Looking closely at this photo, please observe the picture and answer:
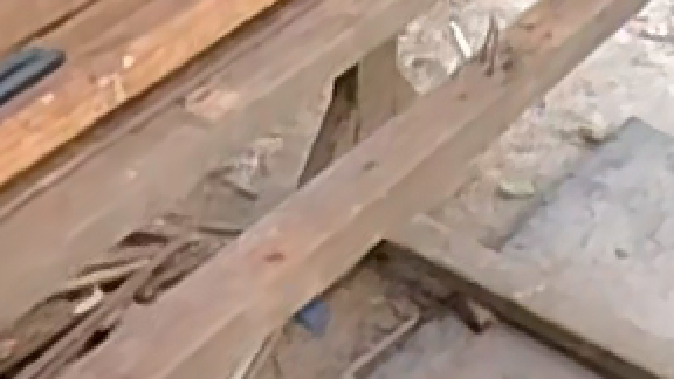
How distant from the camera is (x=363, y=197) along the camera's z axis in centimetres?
106.4

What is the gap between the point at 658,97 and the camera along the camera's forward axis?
252.0cm

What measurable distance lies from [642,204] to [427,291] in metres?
0.425

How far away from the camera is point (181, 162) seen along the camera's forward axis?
1.134 meters

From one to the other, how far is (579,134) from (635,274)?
421 mm

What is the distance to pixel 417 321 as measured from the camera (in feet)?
6.895

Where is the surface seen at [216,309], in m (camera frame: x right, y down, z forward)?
(-0.085, 0.086, 0.993)

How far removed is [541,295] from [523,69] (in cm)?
85.0

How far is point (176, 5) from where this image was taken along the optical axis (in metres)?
1.225

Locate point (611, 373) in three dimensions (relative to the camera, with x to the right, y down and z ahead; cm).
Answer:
(39.6, 26.5, 195.3)

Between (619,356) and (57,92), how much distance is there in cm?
102.9

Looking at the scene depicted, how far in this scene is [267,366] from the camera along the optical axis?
203.3 cm

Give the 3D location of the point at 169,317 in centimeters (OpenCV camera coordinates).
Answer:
(-11.8, 9.0, 98.7)

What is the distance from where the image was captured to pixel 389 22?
1292 millimetres

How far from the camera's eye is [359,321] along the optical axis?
2.107 meters

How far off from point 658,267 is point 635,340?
0.281 metres

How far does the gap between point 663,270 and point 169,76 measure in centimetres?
116.7

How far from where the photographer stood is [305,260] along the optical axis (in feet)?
3.377
